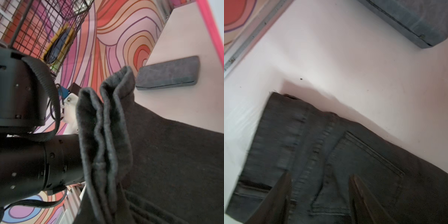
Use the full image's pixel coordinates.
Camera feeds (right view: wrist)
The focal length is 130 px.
Ranking the spot at (274,203) and the small grey eraser block at (411,19) by depth, the farther comes out as the small grey eraser block at (411,19).
The vector from the back pocket at (362,154) to the spot at (274,203) has a length of 6.1 inches.
Seen from the camera, the back pocket at (362,154) lies at a depth of 7.9 inches.
Of the spot at (325,92) and the spot at (433,142), the more distant from the viewpoint is the spot at (433,142).
In camera coordinates, the spot at (441,16) has a depth of 7.2 inches.
The z-distance from the camera to the spot at (336,22) is 7.2 inches.
The z-distance from the camera to the spot at (340,9) is 7.2 inches.
From the look of it, the spot at (350,70) is 7.8 inches from the camera.
